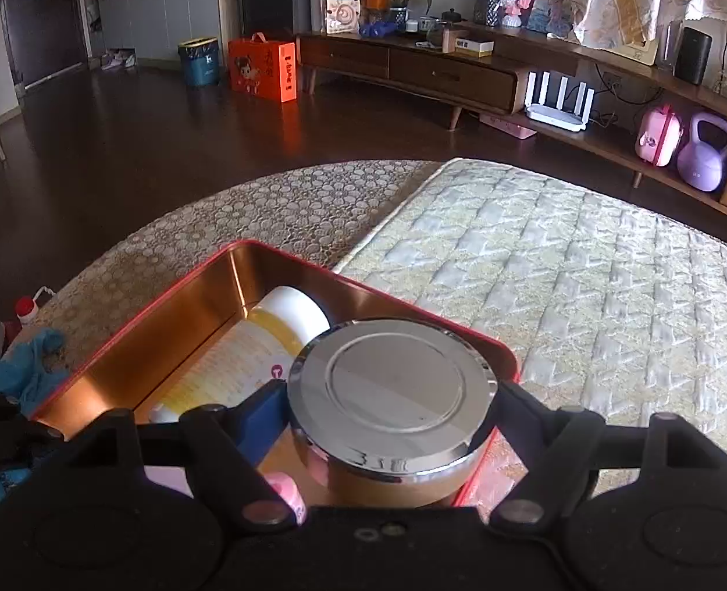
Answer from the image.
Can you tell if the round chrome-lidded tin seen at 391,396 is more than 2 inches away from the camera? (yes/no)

Yes

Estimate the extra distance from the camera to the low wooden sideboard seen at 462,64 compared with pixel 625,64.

12.0 inches

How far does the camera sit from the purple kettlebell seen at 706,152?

40.7 inches

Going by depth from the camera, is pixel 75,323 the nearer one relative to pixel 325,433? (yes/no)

No

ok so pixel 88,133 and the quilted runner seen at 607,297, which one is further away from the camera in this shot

Pixel 88,133

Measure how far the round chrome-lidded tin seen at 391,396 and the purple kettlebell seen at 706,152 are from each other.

59.9 inches

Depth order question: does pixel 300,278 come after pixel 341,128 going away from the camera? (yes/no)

No

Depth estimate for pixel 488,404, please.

4.3 inches

